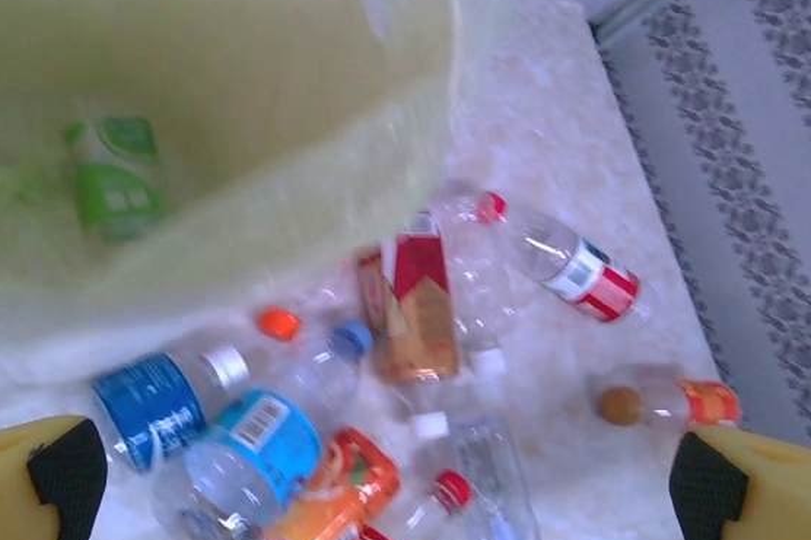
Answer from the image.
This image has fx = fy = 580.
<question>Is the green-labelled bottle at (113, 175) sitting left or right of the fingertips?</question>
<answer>left</answer>
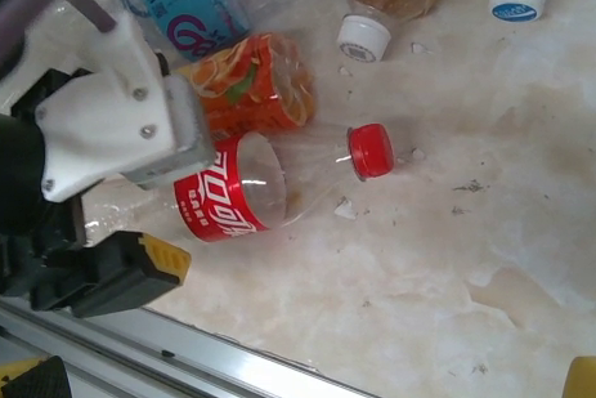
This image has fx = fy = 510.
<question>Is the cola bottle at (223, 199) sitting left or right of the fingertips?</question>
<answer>left</answer>
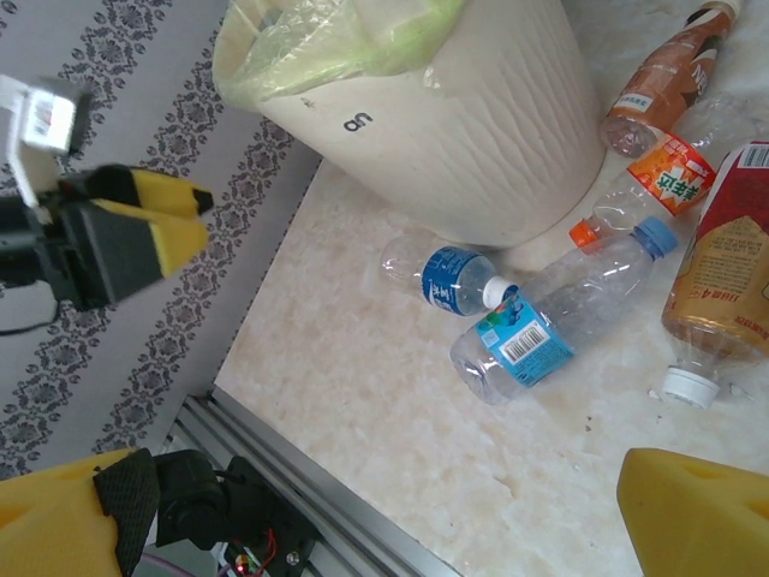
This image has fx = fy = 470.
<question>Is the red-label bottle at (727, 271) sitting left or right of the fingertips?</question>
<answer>right</answer>
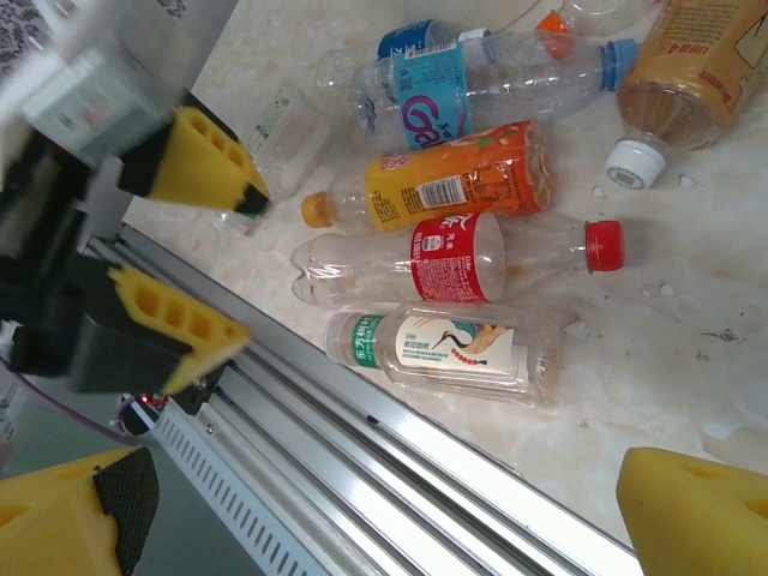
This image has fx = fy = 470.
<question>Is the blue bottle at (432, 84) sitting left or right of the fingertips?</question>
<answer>right</answer>
